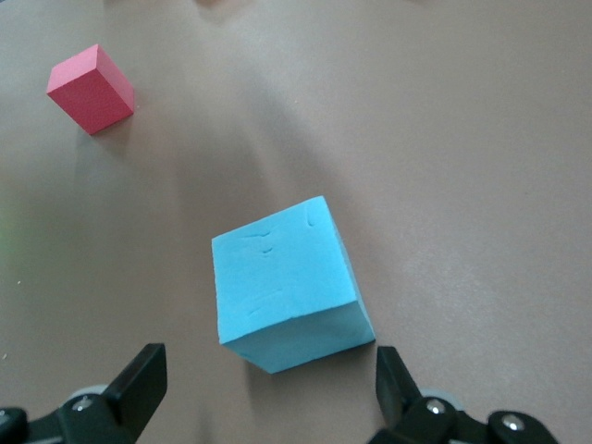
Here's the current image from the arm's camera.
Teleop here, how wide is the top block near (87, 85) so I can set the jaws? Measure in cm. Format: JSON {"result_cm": 7.9}
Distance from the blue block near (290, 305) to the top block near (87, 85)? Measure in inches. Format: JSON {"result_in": 14.2}
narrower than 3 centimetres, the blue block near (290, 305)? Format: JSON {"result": false}
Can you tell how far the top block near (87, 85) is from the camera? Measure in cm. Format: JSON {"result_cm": 37.7}
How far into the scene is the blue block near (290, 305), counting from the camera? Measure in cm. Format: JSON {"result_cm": 15.8}
